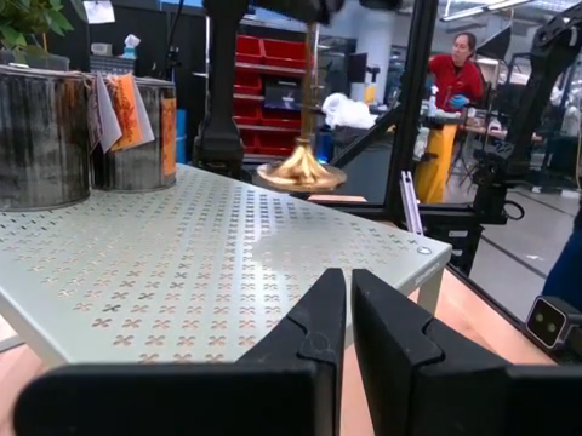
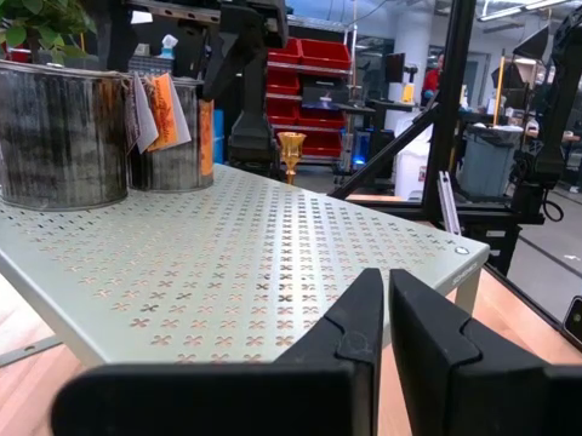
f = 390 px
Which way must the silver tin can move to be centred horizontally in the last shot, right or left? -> Right
